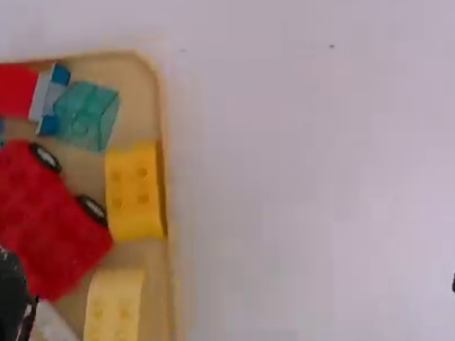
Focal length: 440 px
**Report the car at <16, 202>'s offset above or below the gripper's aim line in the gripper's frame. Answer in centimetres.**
The gripper's vertical error to the car at <16, 202>, expressed in its own frame, is 9.4 cm down.

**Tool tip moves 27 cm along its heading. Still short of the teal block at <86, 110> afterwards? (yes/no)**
no

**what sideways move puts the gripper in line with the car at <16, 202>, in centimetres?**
It comes to 13.6 cm left.

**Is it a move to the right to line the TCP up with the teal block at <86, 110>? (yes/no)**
no

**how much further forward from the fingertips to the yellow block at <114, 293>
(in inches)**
About 4.7 in, forward only.

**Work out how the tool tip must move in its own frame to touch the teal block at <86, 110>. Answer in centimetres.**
Move the gripper 10.1 cm left, 5.4 cm down and 19.9 cm forward.

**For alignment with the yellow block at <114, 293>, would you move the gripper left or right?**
Looks like left.

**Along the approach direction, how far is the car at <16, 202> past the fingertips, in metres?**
Close to 0.149 m.

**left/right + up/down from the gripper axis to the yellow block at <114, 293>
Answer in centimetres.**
Move 7.3 cm left and 13.9 cm down.

